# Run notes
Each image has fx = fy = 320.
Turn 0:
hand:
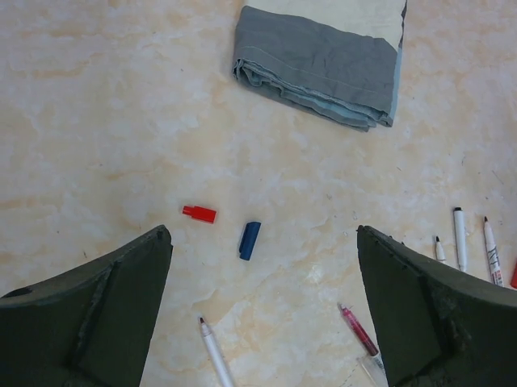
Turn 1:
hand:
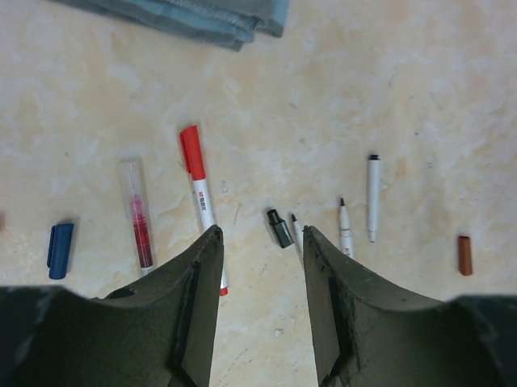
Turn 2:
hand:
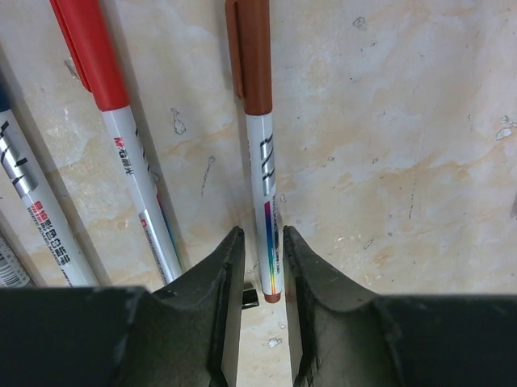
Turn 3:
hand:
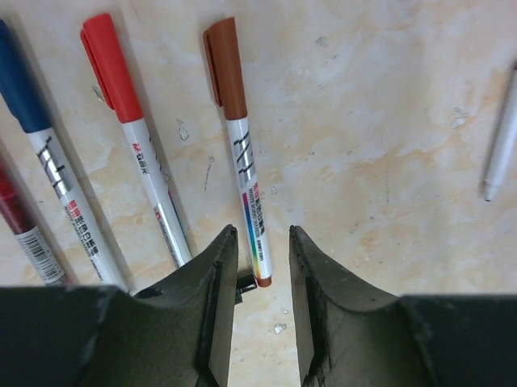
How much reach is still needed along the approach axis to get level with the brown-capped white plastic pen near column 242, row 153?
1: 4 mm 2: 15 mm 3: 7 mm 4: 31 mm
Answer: 4
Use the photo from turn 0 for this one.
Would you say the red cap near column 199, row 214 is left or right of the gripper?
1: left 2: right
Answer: 1
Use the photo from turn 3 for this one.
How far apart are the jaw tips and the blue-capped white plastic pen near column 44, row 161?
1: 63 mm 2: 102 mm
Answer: 2
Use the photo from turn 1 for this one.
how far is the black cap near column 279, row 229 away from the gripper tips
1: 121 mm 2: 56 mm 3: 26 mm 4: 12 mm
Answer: 1
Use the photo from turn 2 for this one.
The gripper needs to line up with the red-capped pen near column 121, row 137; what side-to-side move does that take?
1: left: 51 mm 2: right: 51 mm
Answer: 1
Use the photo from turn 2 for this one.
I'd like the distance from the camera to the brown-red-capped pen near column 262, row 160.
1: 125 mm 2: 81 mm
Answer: 1
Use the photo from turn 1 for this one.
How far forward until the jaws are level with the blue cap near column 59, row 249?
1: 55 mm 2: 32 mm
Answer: 2
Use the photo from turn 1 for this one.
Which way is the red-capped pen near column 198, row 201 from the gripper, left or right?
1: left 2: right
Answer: 1
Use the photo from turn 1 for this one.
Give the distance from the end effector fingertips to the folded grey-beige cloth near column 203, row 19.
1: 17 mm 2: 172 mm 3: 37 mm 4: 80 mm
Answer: 2
